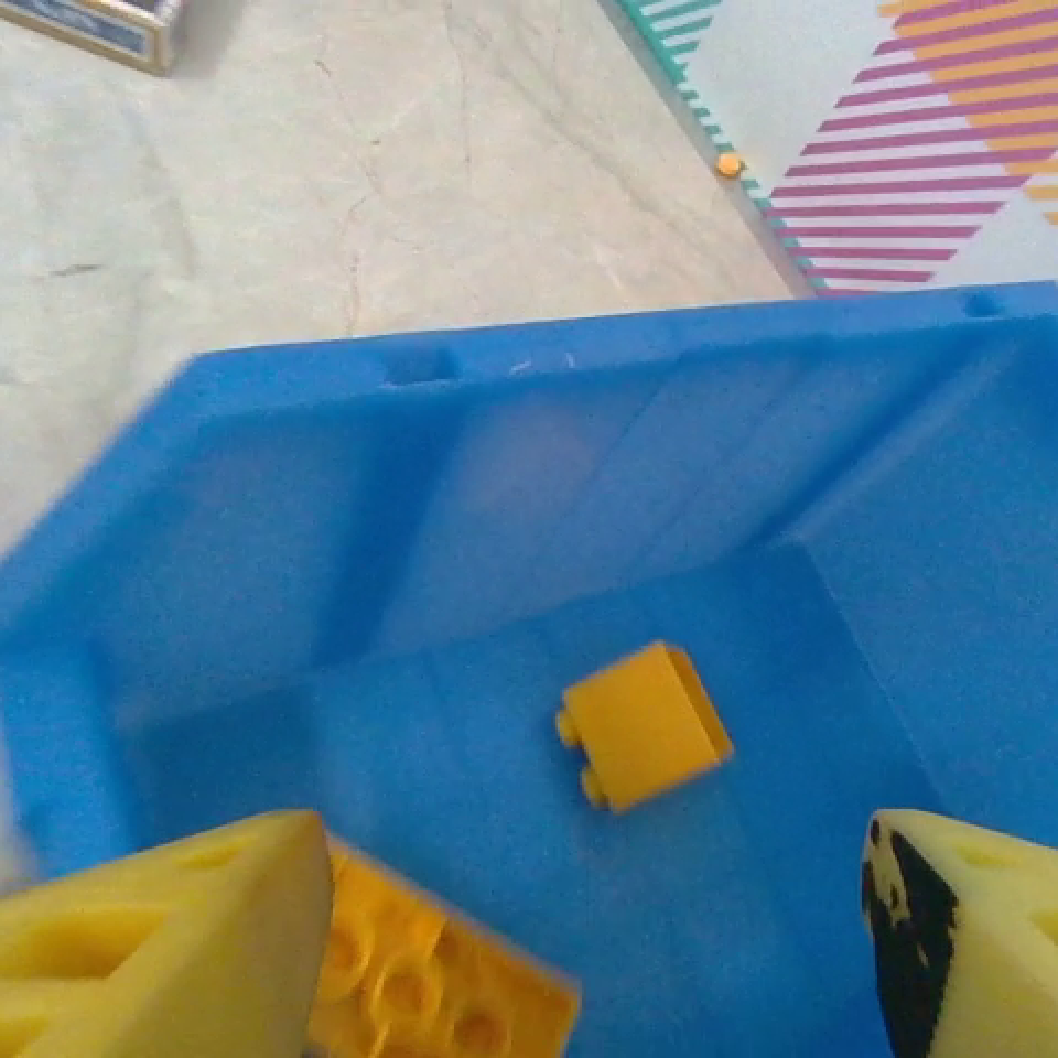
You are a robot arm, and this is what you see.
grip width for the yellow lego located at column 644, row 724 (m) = 0.033
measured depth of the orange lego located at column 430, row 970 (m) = 0.168
